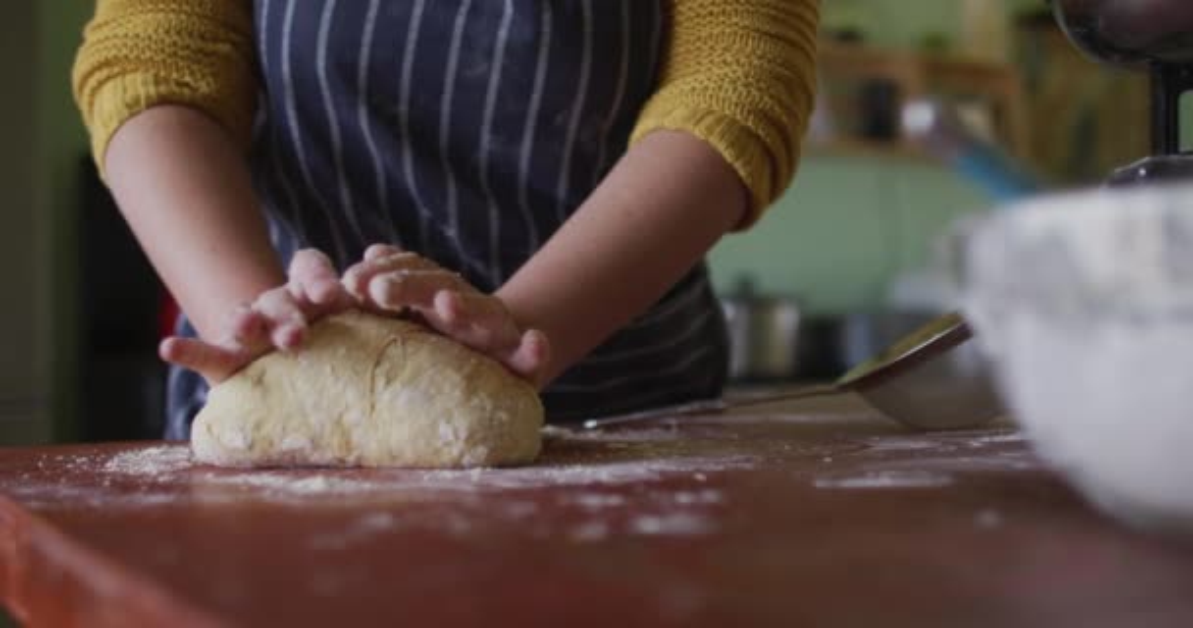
[request] What's the span of the ball of dough @ (371, 403) along its longest direction?
[reply] 0.22 metres.
[request] Camera-to-metal spoon @ (881, 387) range?
[reply] 1.40 metres.
[request] What's the distance to the ball of dough @ (371, 403) from the camera position?
[reply] 1.26 metres.
